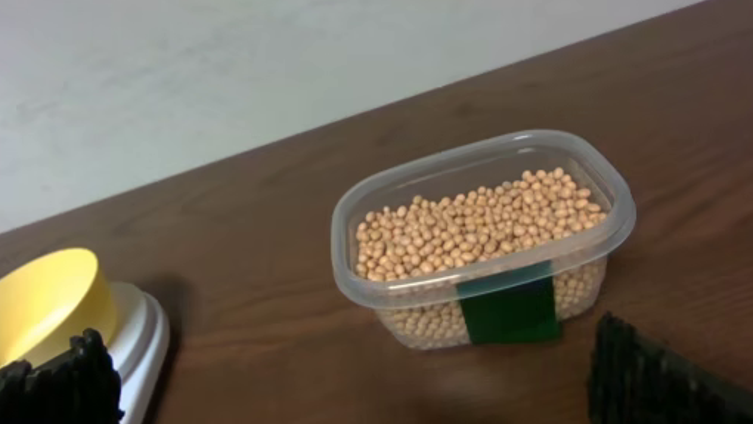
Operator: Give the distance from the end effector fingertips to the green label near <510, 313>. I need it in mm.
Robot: 180 mm
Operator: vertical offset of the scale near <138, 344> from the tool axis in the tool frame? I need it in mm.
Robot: down: 153 mm
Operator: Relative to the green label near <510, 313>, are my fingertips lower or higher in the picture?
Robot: lower
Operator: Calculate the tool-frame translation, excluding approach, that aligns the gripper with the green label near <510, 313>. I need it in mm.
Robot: right: 87 mm, down: 83 mm
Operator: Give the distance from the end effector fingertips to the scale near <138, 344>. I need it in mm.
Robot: 284 mm
